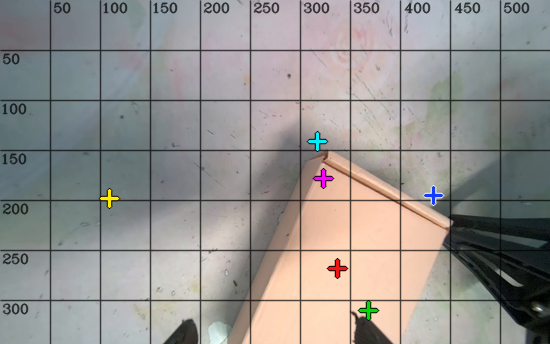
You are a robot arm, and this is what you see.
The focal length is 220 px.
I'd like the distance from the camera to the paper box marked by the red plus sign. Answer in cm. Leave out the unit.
13.5
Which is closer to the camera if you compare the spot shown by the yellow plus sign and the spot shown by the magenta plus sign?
spot shown by the magenta plus sign
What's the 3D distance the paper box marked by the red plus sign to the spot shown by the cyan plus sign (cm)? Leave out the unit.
9.2
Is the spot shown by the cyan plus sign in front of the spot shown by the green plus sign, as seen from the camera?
no
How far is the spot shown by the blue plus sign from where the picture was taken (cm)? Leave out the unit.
19.1
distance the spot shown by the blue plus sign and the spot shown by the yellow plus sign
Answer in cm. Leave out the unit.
26.1
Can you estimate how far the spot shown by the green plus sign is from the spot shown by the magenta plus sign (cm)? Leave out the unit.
8.6
